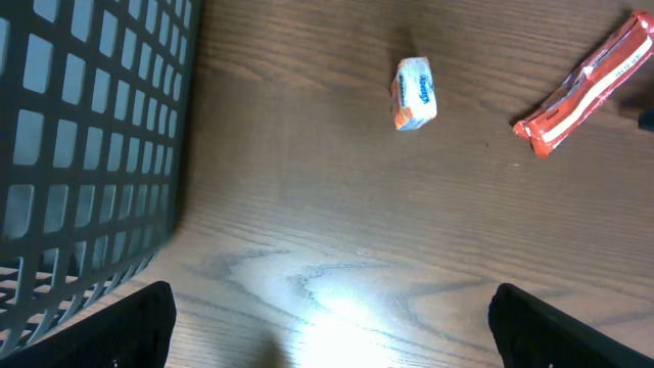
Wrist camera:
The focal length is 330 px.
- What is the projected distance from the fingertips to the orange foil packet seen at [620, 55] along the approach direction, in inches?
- approximately 12.0 in
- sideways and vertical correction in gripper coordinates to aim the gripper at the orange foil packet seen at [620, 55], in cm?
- right by 30.9 cm, then up by 4.2 cm
